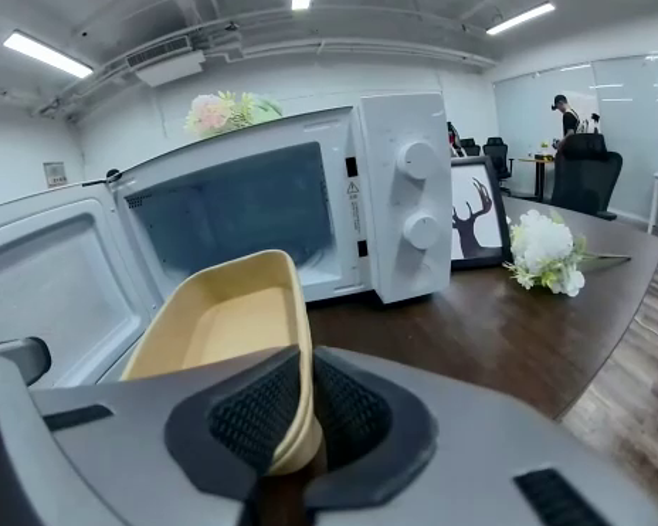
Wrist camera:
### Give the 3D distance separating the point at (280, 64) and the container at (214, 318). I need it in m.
approximately 3.975 metres

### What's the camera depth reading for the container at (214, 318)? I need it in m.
approximately 0.173 metres

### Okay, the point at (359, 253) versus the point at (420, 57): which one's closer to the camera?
the point at (359, 253)

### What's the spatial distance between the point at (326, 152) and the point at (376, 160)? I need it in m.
approximately 0.060 metres

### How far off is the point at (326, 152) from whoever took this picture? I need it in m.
approximately 0.227 metres

